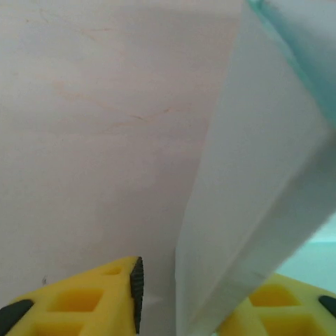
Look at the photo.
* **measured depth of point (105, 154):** 12 cm
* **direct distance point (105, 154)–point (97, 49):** 5 cm
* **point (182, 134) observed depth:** 13 cm
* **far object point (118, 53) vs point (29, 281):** point (118, 53)
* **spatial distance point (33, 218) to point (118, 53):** 9 cm
